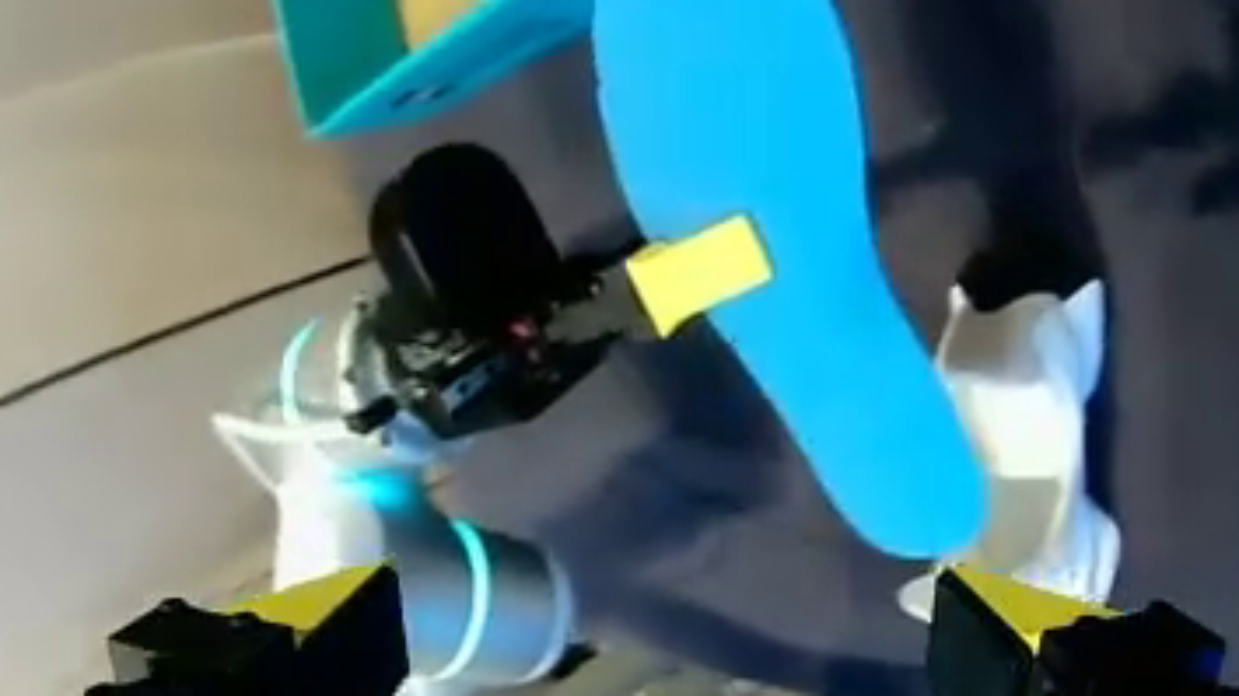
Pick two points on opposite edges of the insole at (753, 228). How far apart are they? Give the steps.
Physical size ≈ 7.5 cm
Endpoints: (632, 268), (865, 193)
Size in pixels = sqrt((865 - 632)^2 + (268 - 193)^2) = 245 px
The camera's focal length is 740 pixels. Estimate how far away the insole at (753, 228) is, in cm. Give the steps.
Distance = focal length * physical size / size in pixels = 740 * 7.5 / 245 = 22.7 cm
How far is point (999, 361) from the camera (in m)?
0.319
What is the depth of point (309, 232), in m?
1.586
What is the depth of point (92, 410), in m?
1.158
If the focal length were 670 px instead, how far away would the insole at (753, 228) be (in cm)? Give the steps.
Distance = focal length * physical size / size in pixels = 670 * 7.5 / 245 = 20.5 cm
